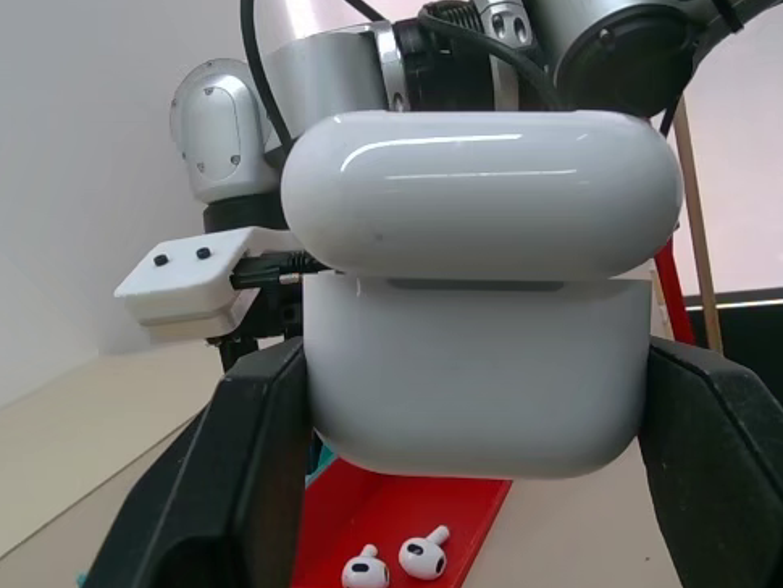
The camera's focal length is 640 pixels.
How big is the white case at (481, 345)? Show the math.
Physical size ≈ 4.9 cm
Endpoints: (481, 115), (481, 475)
Size in the image = 475 - 115 = 360 px
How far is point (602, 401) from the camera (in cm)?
8.6
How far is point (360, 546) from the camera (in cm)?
27.6
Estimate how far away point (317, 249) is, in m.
0.080
